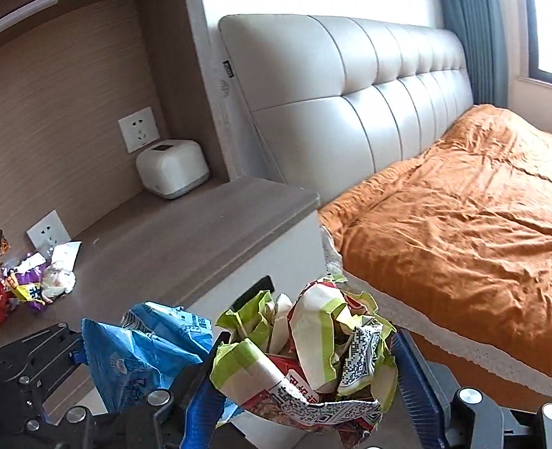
Input: Depth order question: does pixel [411, 81] come after pixel [257, 112] going away from the camera?
Output: yes
Input: How far from the camera would you say pixel [466, 90] is?
Output: 148.3 cm
Input: how far away is pixel [144, 274] from the camera in this shot
Output: 39.1 cm
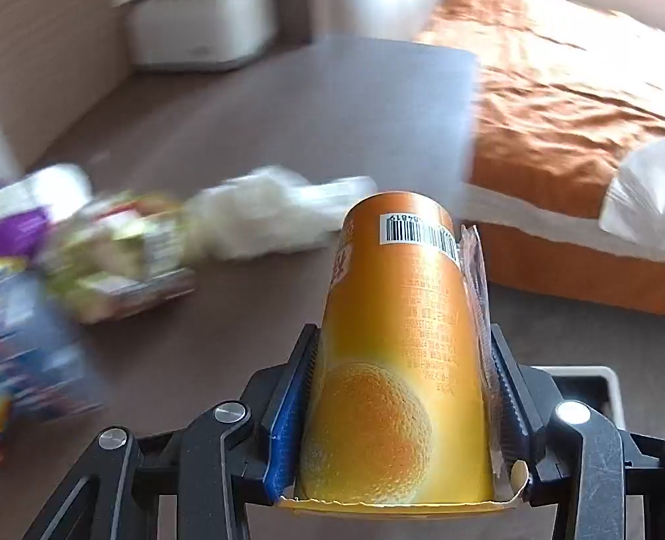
Input: Depth order question: does pixel [358, 399] come after pixel [216, 112] going away from the camera?
Output: no
Input: How far from the camera would you say pixel [391, 403] is?
Output: 8.0 cm
Input: how far away is pixel [91, 70] from the camera in this shot
Output: 38.8 cm
